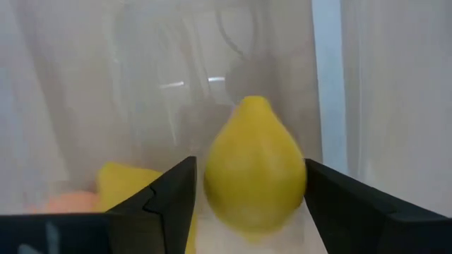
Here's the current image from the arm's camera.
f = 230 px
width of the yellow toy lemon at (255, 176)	41 millimetres
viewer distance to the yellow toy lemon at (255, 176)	82 millimetres
